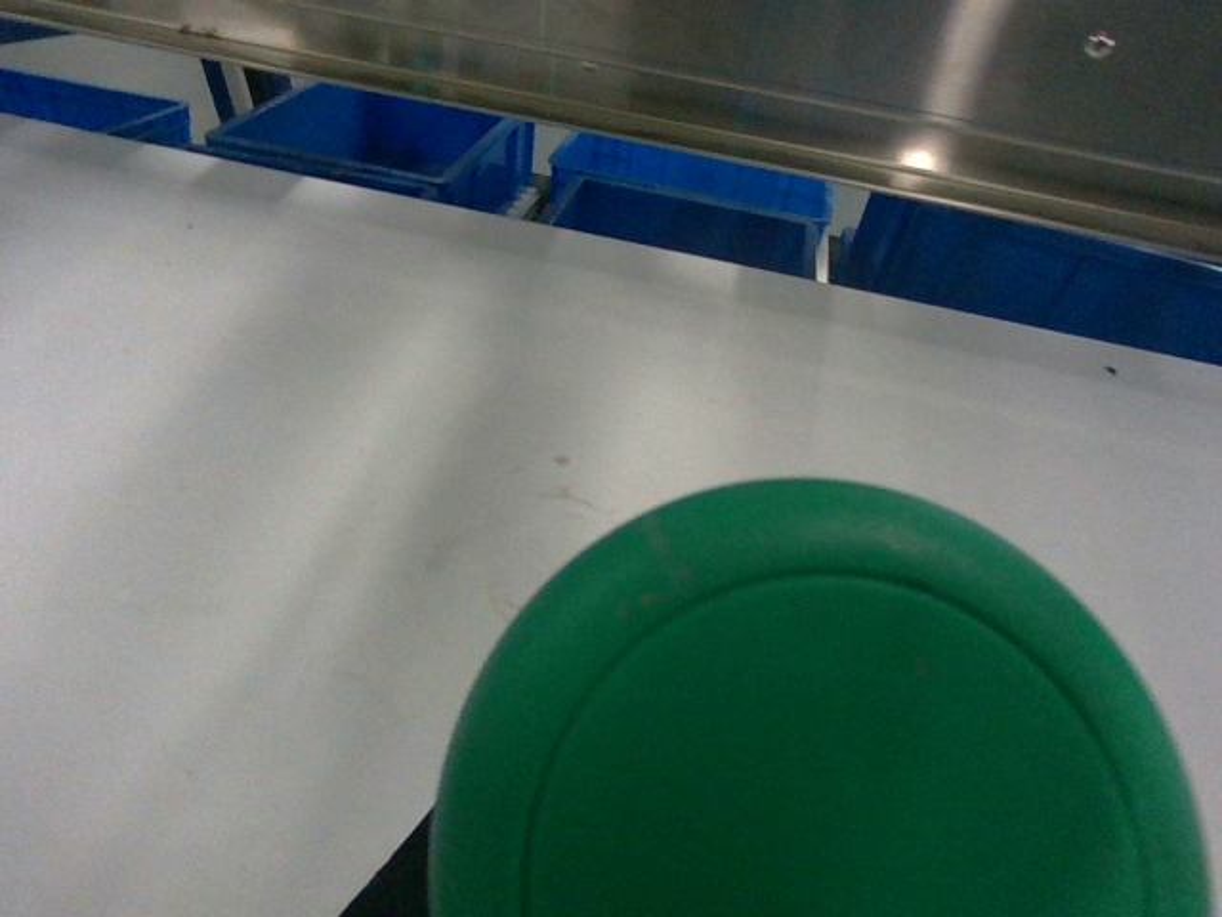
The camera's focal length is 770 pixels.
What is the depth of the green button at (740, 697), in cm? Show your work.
True span ≈ 6.3 cm
Edges: (470, 697), (1150, 697)
Span in the image = 1150 − 470 = 680 px
Depth = focal length × true span / span in the image = 770 × 6.3 / 680 = 7.1 cm
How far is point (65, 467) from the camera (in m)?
0.31
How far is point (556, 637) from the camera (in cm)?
6.9
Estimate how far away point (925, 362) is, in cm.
40.0
